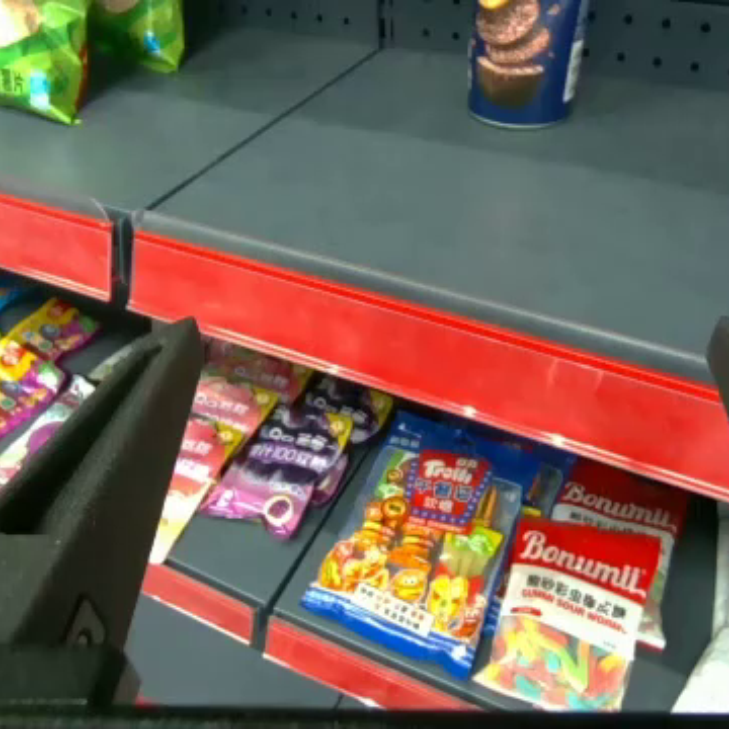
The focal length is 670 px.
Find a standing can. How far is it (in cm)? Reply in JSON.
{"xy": [525, 57], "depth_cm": 36.8}
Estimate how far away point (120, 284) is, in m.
0.328
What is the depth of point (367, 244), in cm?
29.7
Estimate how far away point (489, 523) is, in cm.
63.7
